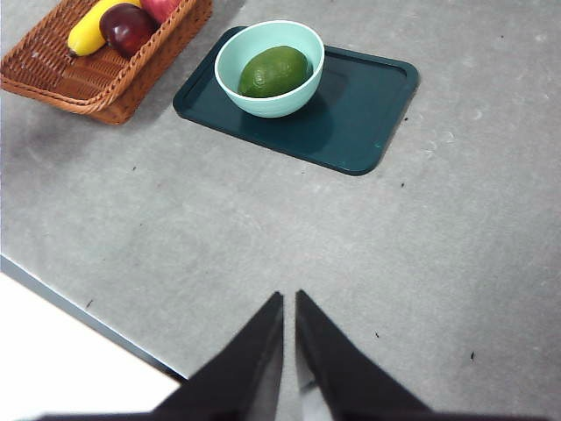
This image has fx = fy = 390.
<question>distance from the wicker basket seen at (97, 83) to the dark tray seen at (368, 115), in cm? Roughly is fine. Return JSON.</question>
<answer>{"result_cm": 36}</answer>
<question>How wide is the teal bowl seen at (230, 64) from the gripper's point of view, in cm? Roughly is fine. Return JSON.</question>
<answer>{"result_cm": 12}</answer>
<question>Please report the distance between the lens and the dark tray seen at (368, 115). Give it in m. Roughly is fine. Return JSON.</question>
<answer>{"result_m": 0.44}</answer>
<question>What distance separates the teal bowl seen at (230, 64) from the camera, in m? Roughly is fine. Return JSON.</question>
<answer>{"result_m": 0.45}</answer>
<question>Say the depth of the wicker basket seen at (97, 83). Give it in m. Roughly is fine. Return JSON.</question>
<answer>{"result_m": 0.53}</answer>
